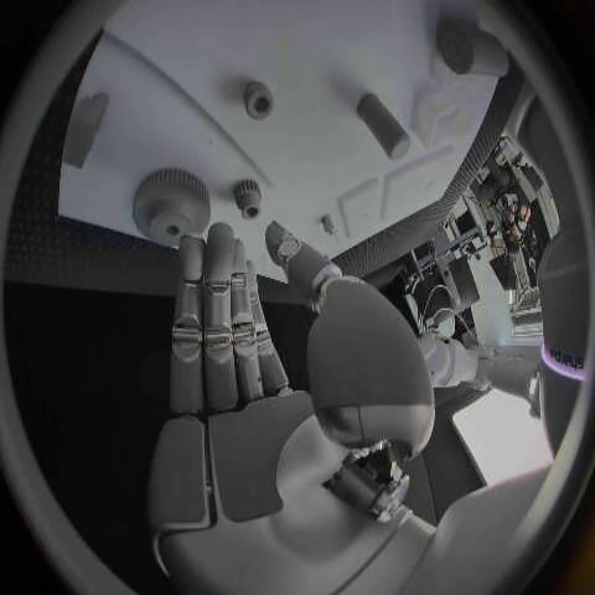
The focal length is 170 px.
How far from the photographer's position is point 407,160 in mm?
138

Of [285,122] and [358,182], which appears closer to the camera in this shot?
[285,122]

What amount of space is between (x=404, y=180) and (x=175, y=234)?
25.7 centimetres

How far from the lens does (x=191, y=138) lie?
7.2cm

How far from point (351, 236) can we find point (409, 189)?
4.44 inches

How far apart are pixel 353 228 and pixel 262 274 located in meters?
0.169

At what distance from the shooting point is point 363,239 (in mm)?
321

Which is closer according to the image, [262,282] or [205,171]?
[205,171]

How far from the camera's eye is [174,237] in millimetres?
104

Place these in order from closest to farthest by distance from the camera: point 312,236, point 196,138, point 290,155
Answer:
point 196,138 < point 290,155 < point 312,236

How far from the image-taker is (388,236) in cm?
35.8

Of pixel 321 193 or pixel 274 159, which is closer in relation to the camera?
pixel 274 159

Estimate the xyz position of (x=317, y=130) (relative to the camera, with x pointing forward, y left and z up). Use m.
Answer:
(0.089, -0.017, 0.088)

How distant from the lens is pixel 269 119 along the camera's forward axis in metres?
0.074

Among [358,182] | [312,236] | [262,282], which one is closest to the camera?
[358,182]

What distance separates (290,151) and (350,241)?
23.3cm

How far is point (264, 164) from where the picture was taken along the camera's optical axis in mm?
101

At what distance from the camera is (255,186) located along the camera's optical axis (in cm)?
12.3

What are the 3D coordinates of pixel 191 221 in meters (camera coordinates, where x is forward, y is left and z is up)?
(0.101, 0.071, 0.042)

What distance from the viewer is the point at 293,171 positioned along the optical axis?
11.7cm

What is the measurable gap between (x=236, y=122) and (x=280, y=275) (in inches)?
10.58

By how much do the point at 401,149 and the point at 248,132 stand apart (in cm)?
8.6

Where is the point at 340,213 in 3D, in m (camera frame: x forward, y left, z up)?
(0.208, -0.064, 0.088)
